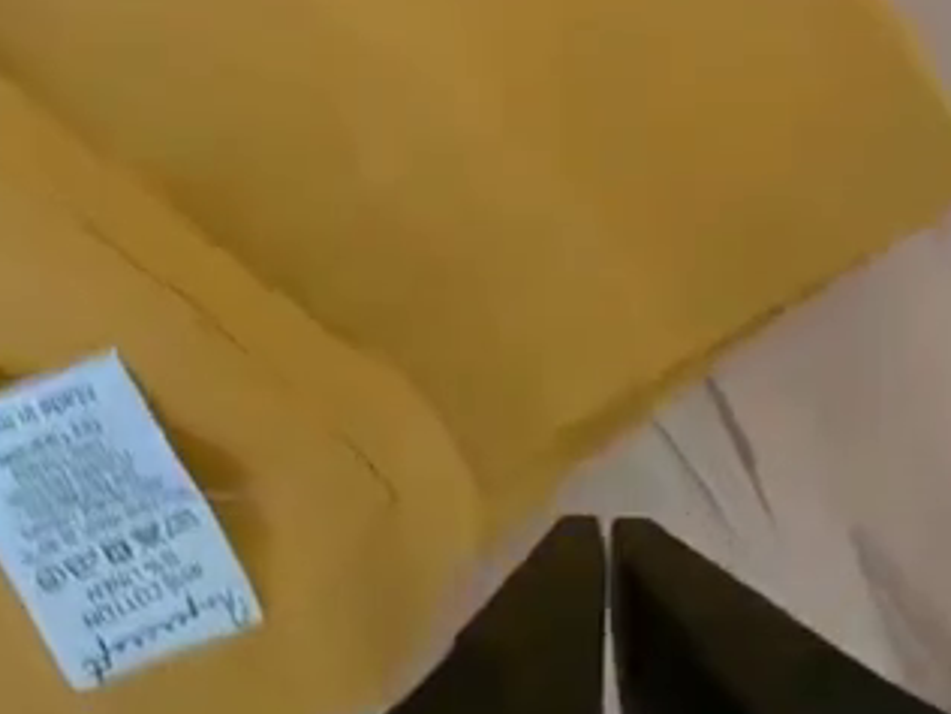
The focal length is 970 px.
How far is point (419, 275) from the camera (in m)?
0.140
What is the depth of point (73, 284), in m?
0.134
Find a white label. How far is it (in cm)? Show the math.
Position in the image: (88, 516)
Endpoints: (11, 386), (175, 653)
Size in the image = sqrt((175 - 11)**2 + (653 - 386)**2) = 313 px
Real size ~ 4.5 cm
Depth = focal length * real size / size in the image = 970 * 4.5 / 313 = 13.9 cm
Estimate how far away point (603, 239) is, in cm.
14.1
